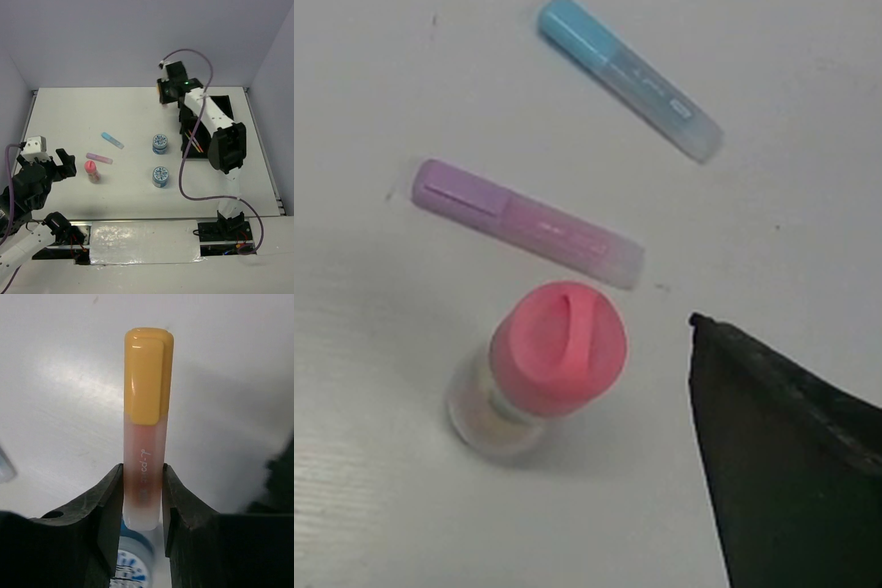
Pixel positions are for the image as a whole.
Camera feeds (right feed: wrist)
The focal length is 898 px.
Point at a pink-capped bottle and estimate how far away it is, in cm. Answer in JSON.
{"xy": [534, 363], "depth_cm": 29.2}
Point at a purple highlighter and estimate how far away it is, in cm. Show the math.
Location: (527, 224)
Edges: (416, 178), (641, 269)
Apparent size = √((641 − 416)² + (269 − 178)²) = 243 px
True size ≈ 12.0 cm
Distance from the camera = focal length × true size ÷ apparent size = 898 × 12.0 ÷ 243 = 44.3 cm
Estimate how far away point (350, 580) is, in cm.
37.3
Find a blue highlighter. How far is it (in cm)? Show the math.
Location: (632, 81)
Edges: (542, 5), (716, 149)
Apparent size = √((716 − 542)² + (149 − 5)²) = 226 px
True size ≈ 12.0 cm
Distance from the camera = focal length × true size ÷ apparent size = 898 × 12.0 ÷ 226 = 47.7 cm
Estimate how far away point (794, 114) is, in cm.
50.2
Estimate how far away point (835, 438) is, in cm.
9.1
